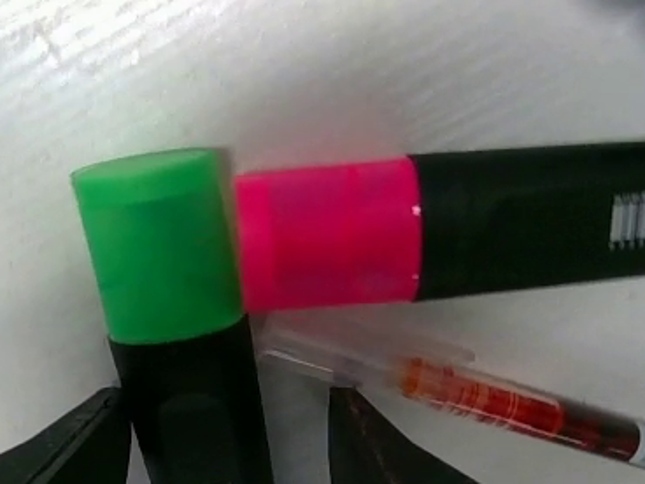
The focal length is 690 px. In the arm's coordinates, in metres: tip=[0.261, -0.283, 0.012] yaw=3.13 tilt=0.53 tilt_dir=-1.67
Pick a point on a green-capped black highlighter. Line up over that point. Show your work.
Green-capped black highlighter: at (181, 397)
Spot straight below the gripper: (226, 401)
Gap right in the picture ≈ -0.008 m
Gap up in the picture ≈ 0.011 m
Picture right, in the arm's axes = (cos(yaw), sin(yaw)) = (cos(3.13), sin(3.13)) = (-1.000, 0.012)
Picture up, in the arm's axes = (-sin(yaw), cos(yaw)) = (-0.012, -1.000)
Move = gap right * picture right + gap up * picture up = -0.008 * (-1.000, 0.012) + 0.011 * (-0.012, -1.000) = (0.008, -0.011) m
Target = tip + move = (0.261, -0.283) + (0.008, -0.011) = (0.269, -0.294) m
Distance to move = sqrt(0.008^2 + (-0.011)^2) = 0.014 m
Lined up before moving (within 0.02 m)? 0.014 < 0.02, so yes
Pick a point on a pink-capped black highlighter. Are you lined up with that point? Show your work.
Pink-capped black highlighter: at (528, 228)
Spot straight below the gripper: (226, 401)
Gap right in the picture ≈ 0.054 m
Gap up in the picture ≈ 0.042 m
Picture right, in the arm's axes = (cos(yaw), sin(yaw)) = (cos(3.13), sin(3.13)) = (-1.000, 0.012)
Picture up, in the arm's axes = (-sin(yaw), cos(yaw)) = (-0.012, -1.000)
Move = gap right * picture right + gap up * picture up = 0.054 * (-1.000, 0.012) + 0.042 * (-0.012, -1.000) = (-0.055, -0.041) m
Target = tip + move = (0.261, -0.283) + (-0.055, -0.041) = (0.206, -0.324) m
Distance to move = sqrt((-0.055)^2 + (-0.041)^2) = 0.069 m
Lined up (within 0.02 m)? 0.069 >= 0.02, so no
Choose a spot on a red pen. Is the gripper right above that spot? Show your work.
Red pen: at (545, 416)
Spot straight below the gripper: (226, 401)
Gap right in the picture ≈ 0.068 m
Gap up in the picture ≈ -0.002 m
Picture right, in the arm's axes = (cos(yaw), sin(yaw)) = (cos(3.13), sin(3.13)) = (-1.000, 0.012)
Picture up, in the arm's axes = (-sin(yaw), cos(yaw)) = (-0.012, -1.000)
Move = gap right * picture right + gap up * picture up = 0.068 * (-1.000, 0.012) + (-0.002) * (-0.012, -1.000) = (-0.068, 0.003) m
Target = tip + move = (0.261, -0.283) + (-0.068, 0.003) = (0.193, -0.280) m
Distance to move = sqrt((-0.068)^2 + 0.003^2) = 0.068 m
Lined up (within 0.02 m)? 0.068 >= 0.02, so no
